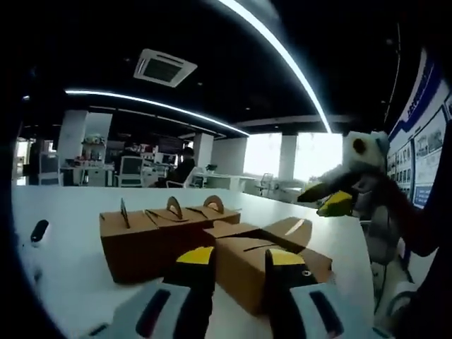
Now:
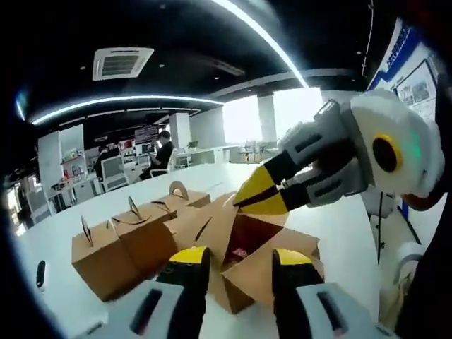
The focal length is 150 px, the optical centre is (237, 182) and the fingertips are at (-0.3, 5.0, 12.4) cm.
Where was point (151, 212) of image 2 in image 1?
[190, 215]
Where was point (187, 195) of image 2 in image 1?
[223, 210]
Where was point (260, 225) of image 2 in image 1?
[286, 244]
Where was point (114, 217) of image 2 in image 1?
[148, 210]
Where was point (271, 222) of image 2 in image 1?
[294, 241]
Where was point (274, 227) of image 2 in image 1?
[297, 247]
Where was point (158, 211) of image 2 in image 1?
[197, 216]
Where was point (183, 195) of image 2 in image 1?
[218, 210]
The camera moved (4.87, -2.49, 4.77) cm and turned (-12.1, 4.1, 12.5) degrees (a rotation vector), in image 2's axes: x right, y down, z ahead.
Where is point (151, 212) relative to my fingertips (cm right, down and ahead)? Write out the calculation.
Same point in image 1: (190, 215)
Lens distortion: too large to triangulate
Depth ≈ 22.2 cm
Right of the camera ≈ -14.7 cm
Down from the camera ≈ 5.1 cm
From the fingertips = (right, down, depth) - fingertips = (-14.7, 5.1, 22.2) - (-0.3, 5.0, 12.4) = (-14.4, 0.1, 9.8) cm
If I closed now, would that point be between the fingertips? no
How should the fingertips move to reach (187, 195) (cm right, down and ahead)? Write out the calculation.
Same point in image 1: (223, 210)
Lens distortion: too large to triangulate
Depth ≈ 27.4 cm
Right of the camera ≈ -9.5 cm
Down from the camera ≈ 2.5 cm
From the fingertips = (right, down, depth) - fingertips = (-9.5, 2.5, 27.4) - (-0.3, 5.0, 12.4) = (-9.2, -2.5, 15.0) cm
If I closed now, would that point be between the fingertips? no
